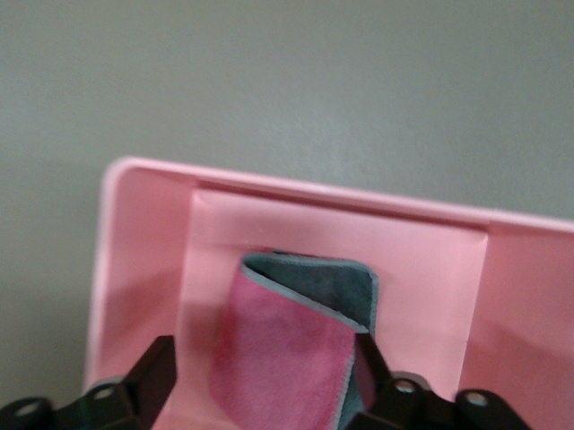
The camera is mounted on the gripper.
Q1. I want to know how far the cloth at pixel [287, 357] is from the camera. Measure in m. Round it.
A1. 0.22

Q2. In the actual world, the cloth at pixel [287, 357] is how far from the spot at pixel [325, 57] in m? Round it.
A2. 0.21

Q3. How far away does the spot at pixel [60, 195] sit from the point where this was shot in m? Round it.
A3. 0.25

Q4. distance the spot at pixel [72, 85] and the spot at pixel [3, 194]
Measure in m. Round it.
A4. 0.10

